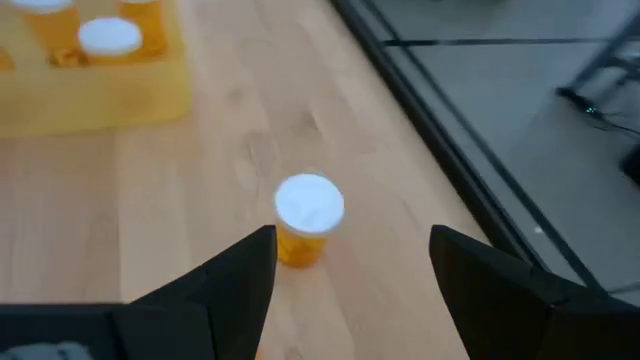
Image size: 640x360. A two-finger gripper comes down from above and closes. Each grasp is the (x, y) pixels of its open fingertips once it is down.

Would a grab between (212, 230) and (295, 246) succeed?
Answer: No

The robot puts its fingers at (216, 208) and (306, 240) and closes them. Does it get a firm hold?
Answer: No

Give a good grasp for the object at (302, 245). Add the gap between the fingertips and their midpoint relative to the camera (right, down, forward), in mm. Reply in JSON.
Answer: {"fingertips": [[258, 212], [348, 238]], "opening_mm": 66, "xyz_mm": [-13, 31, 229]}

